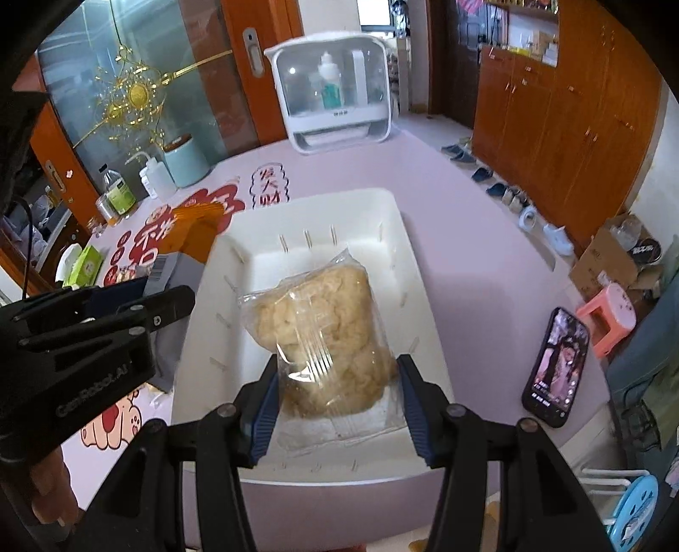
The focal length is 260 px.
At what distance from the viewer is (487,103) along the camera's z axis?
4.471 ft

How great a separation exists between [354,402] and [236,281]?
11.99 inches

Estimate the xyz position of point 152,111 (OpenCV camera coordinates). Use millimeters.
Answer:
(-540, -520, 456)

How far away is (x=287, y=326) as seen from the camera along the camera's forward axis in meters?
0.112

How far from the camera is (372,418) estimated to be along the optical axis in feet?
0.367

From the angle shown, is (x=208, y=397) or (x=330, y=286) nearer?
(x=330, y=286)

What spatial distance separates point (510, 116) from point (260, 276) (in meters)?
2.000

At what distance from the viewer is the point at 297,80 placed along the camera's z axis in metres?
0.421

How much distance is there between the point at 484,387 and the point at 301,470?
0.217 metres

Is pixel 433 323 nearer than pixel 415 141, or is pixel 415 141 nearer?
pixel 433 323

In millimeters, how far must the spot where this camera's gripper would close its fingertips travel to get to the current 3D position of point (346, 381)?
25

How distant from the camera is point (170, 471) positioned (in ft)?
0.163

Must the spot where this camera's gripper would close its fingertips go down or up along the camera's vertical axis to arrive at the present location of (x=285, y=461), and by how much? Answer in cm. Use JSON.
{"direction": "down", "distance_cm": 14.1}

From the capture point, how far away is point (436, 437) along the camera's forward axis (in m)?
0.065

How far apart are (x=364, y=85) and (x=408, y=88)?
2.820m

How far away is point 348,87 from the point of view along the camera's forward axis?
1.492 ft

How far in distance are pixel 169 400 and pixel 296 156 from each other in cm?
58.6

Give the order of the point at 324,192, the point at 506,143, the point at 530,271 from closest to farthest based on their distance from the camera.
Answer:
the point at 530,271, the point at 324,192, the point at 506,143

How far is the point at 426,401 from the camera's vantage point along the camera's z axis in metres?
0.080

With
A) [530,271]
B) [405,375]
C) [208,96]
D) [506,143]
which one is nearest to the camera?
[405,375]

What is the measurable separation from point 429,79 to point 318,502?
351.3 cm

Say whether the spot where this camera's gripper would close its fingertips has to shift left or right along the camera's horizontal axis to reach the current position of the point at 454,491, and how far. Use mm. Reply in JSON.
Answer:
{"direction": "right", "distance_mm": 26}

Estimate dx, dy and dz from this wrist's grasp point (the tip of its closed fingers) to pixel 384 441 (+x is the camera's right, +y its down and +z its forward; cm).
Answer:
(4.4, 11.5, 10.2)

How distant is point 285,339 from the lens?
0.364ft

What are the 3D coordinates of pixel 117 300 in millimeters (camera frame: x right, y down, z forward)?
(-137, 5, 116)

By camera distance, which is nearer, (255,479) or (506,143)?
(255,479)

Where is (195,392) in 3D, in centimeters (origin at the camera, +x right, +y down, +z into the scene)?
(-14.9, 10.3, 22.3)
